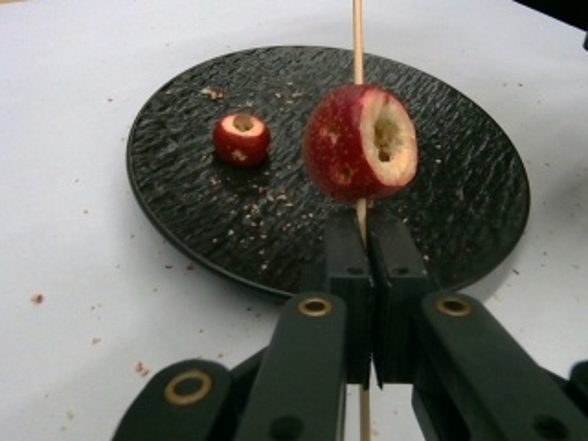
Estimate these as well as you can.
1. Report the depth value at the point at 127,186. Write numbers in words.
Twenty-one centimetres
2. How far is the point at 133,226 from me, looking through this camera? Write numbers in words.
Nineteen centimetres
3. How far away does the point at 576,94 sit from the point where this was shot? Write numbers in words.
Thirty-two centimetres
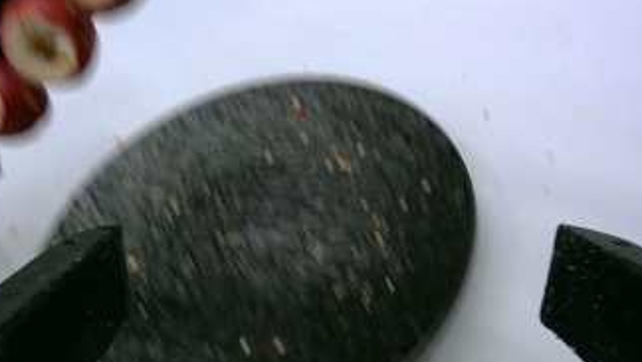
4. Report the depth value at the point at 415,270. Write numbers in words.
Seventeen centimetres
5. How far is the point at 38,339 from me, looking through this camera? Write numbers in words.
Six centimetres
6. How far away does the point at 272,361 sit from the point where this was shot? Write numbers in words.
Sixteen centimetres
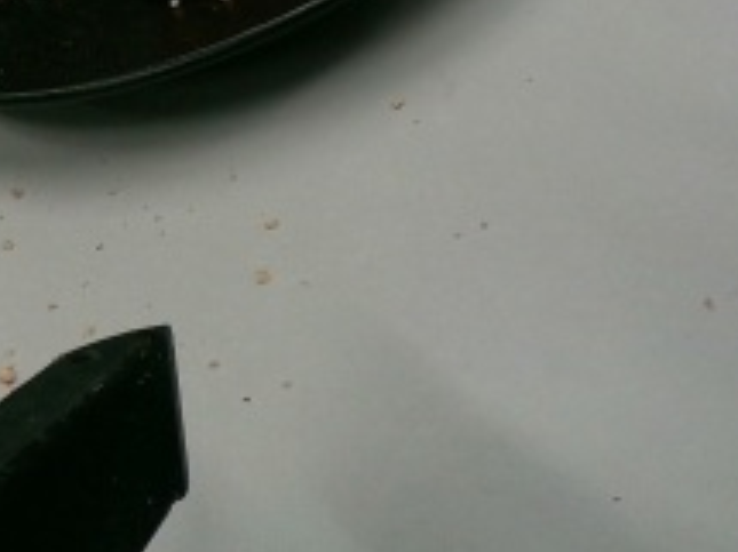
7. Report the depth value at the point at 629,293. Write numbers in words.
Twelve centimetres
8. How far is the point at 574,444 from me, looking through this camera? Write numbers in words.
Eleven centimetres
9. How far away does the point at 461,341 sit from the point where this was shot? Write numbers in words.
Thirteen centimetres
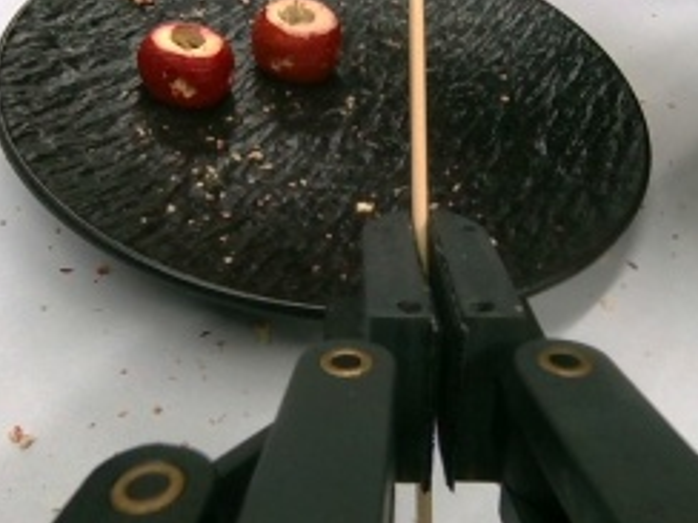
10. Report the depth value at the point at 433,341. Write numbers in words.
Eight centimetres
11. How far is the point at 218,475 from me, looking through this camera? Write numbers in words.
Six centimetres
12. How far away does the point at 70,221 sit from the point where this was shot? Write numbers in words.
Fourteen centimetres
